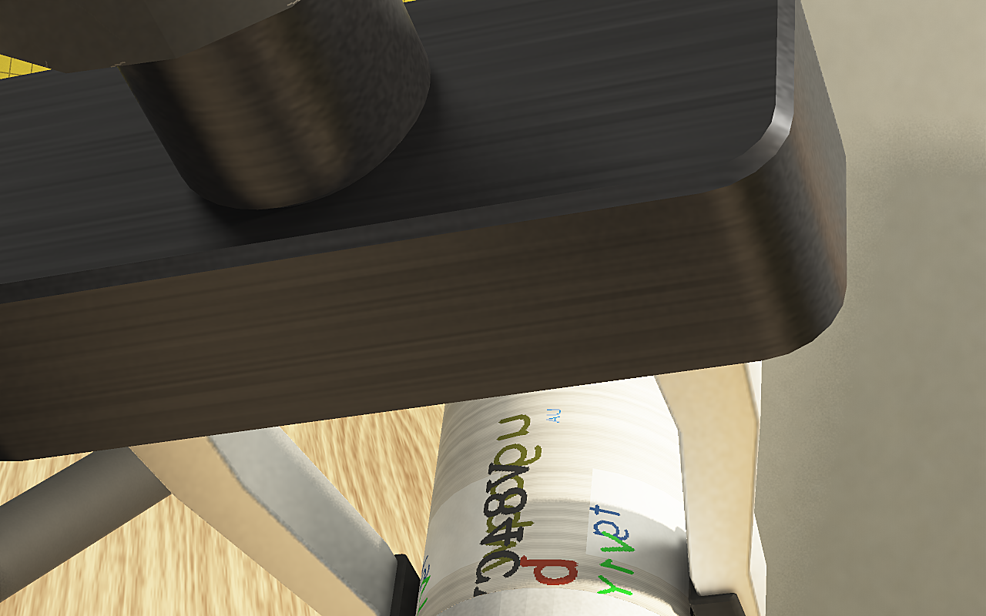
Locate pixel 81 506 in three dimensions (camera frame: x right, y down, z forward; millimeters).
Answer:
(-112, 54, 636)

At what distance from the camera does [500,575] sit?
0.44 metres

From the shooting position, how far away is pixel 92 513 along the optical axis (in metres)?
0.64

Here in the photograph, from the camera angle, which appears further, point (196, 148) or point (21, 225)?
point (21, 225)

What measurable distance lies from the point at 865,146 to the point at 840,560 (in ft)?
1.58

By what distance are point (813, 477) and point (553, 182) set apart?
7.985ft

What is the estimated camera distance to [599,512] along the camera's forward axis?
0.45 m

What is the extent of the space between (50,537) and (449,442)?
18.1cm

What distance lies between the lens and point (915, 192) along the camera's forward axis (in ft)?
8.63

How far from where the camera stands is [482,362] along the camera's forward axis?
36.9cm

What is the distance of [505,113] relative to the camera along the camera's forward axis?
0.36 m

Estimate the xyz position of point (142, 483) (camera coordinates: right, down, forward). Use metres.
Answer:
(-0.098, 0.049, 0.657)

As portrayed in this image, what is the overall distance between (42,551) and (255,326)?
0.895 ft

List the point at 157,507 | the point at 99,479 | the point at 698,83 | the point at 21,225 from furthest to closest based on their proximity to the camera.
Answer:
the point at 157,507, the point at 99,479, the point at 21,225, the point at 698,83

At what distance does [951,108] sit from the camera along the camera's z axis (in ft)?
8.52

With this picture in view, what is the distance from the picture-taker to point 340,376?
375mm

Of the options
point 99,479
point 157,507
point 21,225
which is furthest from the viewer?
point 157,507

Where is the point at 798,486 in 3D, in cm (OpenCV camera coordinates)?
(35.9, 21.0, 275.3)

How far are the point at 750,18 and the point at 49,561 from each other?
0.33m

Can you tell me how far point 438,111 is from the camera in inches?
14.31

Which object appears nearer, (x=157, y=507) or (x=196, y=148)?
(x=196, y=148)

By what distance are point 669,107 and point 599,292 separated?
0.03 meters
